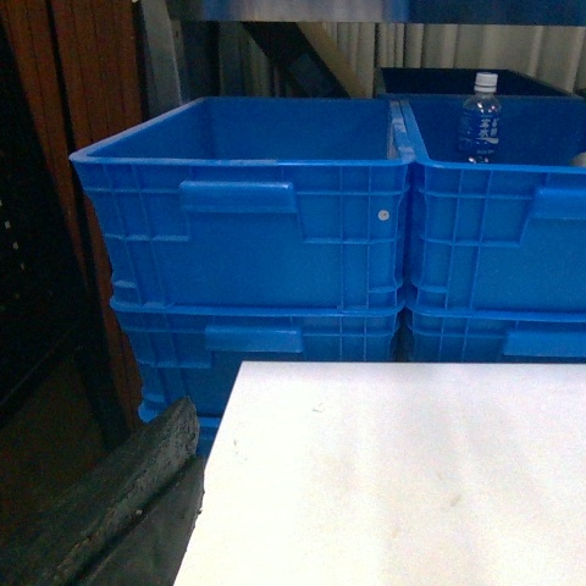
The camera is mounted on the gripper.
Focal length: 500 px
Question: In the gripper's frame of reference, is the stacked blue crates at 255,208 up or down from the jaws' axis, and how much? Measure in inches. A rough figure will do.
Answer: The gripper should go 3 in down.

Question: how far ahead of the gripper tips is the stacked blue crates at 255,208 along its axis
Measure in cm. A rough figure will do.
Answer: Around 35 cm forward.

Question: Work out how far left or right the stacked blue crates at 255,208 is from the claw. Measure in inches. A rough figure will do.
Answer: About 4 in to the left, I think.

